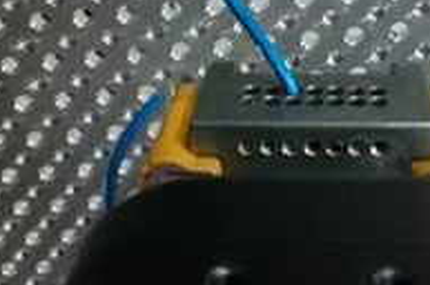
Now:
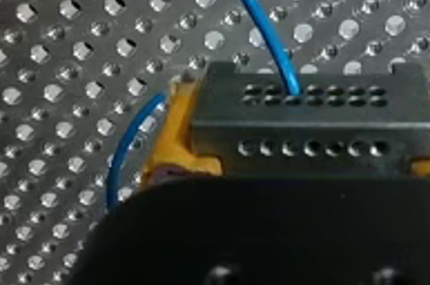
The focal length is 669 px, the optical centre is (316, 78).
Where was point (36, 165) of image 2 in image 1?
[8, 174]
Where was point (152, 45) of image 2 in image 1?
[120, 57]
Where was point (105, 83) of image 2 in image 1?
[75, 93]
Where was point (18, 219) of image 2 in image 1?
out of view
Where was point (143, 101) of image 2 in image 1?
[112, 110]
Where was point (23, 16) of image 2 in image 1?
out of view
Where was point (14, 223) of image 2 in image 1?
out of view
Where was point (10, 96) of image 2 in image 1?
out of view
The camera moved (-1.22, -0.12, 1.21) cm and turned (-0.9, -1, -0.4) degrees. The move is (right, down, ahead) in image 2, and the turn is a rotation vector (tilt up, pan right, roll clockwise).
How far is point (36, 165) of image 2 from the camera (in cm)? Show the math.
Match in image 1: (8, 174)
Lens distortion: small
Without the rotation = (8, 174) rotated by (0.9, 1, 0.4) degrees = (22, 161)
Disparity in x = 22 - 36 = -14 px
Pixels from centre = 22 - 316 = -294 px
Depth = (focal length · move right - pixels from centre · move ahead) / disparity = (669 · (-1.22) - (-294) · 1.21) / (-14) = (-816.18 - (-355.74)) / (-14) = -460.44 / (-14) = 32.9 cm
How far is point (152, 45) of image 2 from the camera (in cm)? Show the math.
Match in image 1: (120, 57)
Lens distortion: small
Without the rotation = (120, 57) rotated by (0.9, 1, 0.4) degrees = (133, 45)
Disparity in x = 133 - 152 = -19 px
Pixels from centre = 133 - 316 = -183 px
Depth = (focal length · move right - pixels from centre · move ahead) / disparity = (669 · (-1.22) - (-183) · 1.21) / (-19) = (-816.18 - (-221.43)) / (-19) = -594.75 / (-19) = 31.3 cm
